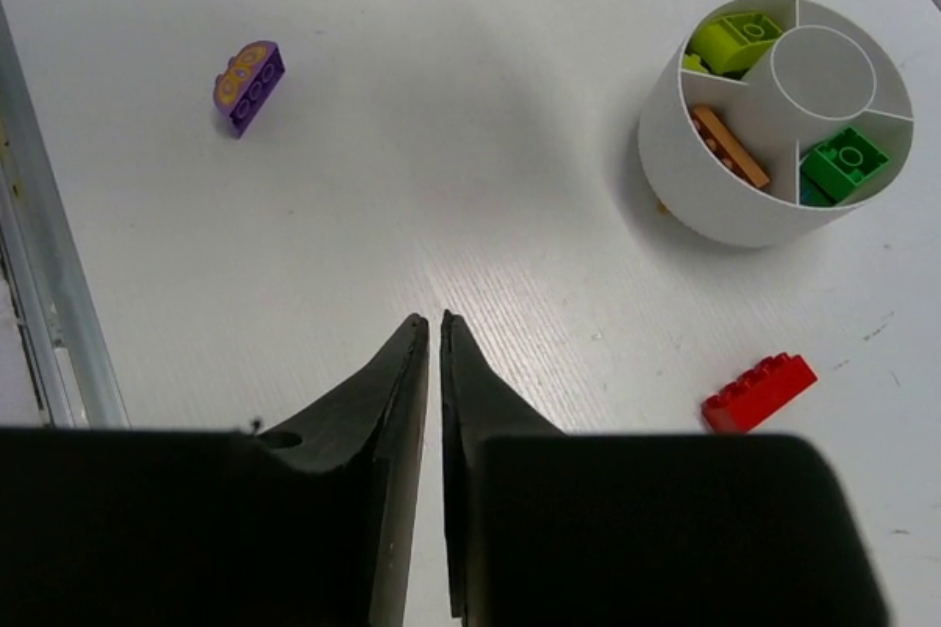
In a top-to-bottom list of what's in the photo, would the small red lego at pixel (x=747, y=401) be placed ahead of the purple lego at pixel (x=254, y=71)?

No

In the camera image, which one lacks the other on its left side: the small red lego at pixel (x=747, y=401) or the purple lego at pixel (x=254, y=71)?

The purple lego

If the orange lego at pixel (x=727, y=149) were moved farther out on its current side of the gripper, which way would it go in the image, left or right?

Right

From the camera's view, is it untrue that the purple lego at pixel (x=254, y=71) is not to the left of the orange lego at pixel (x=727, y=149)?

Yes

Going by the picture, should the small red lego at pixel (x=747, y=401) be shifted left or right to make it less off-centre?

Left

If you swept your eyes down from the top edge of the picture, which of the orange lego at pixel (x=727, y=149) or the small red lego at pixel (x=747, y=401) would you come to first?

The orange lego

